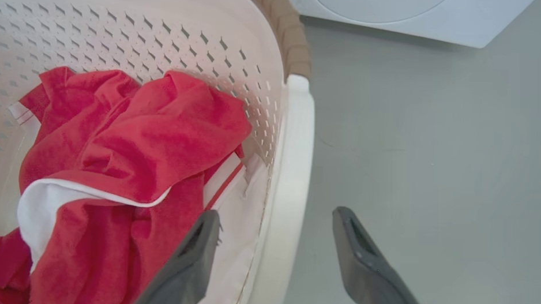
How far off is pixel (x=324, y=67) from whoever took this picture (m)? Roughly 0.258 m
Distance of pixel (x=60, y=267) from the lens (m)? Roughly 0.141 m
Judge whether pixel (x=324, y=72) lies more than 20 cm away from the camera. Yes
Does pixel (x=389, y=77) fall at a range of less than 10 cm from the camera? No
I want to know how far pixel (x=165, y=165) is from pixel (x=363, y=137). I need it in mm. Roughly 164 mm
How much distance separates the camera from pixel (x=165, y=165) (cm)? Roughly 15.3 cm
